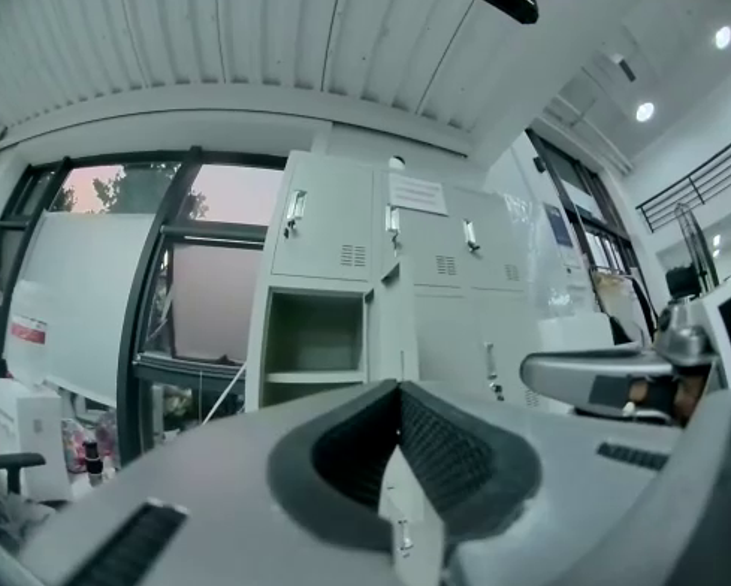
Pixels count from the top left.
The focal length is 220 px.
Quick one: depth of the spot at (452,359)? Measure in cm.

57.7 centimeters

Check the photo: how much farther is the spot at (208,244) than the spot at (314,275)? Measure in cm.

71.6 centimeters

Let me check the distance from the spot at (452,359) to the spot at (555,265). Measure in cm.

88.1 centimeters

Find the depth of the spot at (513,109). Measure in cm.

101.2 centimeters

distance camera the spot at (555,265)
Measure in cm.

92.0 centimeters

